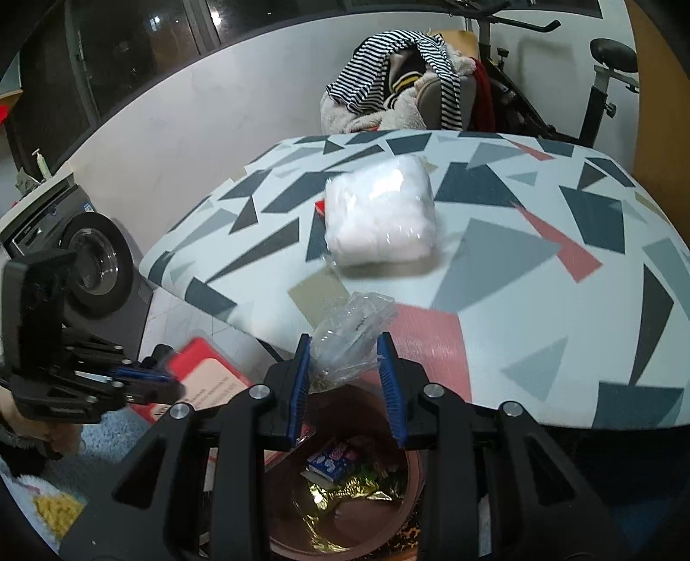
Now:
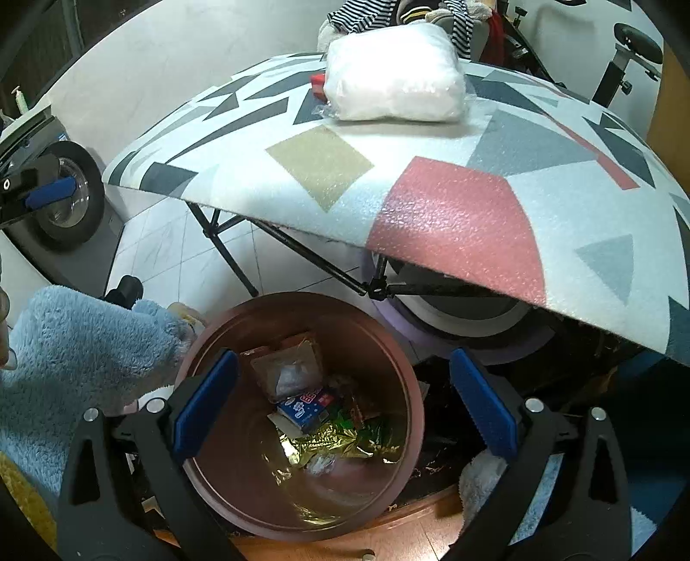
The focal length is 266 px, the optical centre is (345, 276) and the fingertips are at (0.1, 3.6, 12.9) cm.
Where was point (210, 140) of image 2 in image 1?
[240, 265]
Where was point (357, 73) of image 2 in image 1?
[348, 229]
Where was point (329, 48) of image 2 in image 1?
[326, 188]
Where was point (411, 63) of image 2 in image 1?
[389, 216]
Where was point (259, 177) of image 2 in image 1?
[285, 319]
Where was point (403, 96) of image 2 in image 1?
[384, 248]
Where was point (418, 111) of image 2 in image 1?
[397, 258]
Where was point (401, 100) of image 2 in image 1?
[383, 251]
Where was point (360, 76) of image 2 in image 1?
[350, 233]
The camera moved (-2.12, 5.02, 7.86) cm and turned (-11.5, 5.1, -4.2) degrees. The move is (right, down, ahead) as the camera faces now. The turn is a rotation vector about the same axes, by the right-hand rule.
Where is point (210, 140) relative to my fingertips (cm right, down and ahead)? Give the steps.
Match in image 1: (240, 265)
Lens distortion: too large to triangulate
Depth by eye ~ 21.5 cm
Right of the camera ~ -13.5 cm
Down from the camera ~ -13.6 cm
Offset = (right, down, depth) - fingertips = (-13.5, -13.6, 21.5) - (0.1, 3.6, 12.9) = (-13.6, -17.2, 8.6) cm
Between the fingers? no
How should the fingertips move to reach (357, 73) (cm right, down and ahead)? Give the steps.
Match in image 1: (348, 229)
Lens distortion: too large to triangulate
Depth by eye ~ 13.9 cm
Right of the camera ~ 0.8 cm
Down from the camera ~ -13.5 cm
Offset = (right, down, depth) - fingertips = (0.8, -13.5, 13.9) - (0.1, 3.6, 12.9) = (0.7, -17.1, 1.0) cm
Between the fingers? no
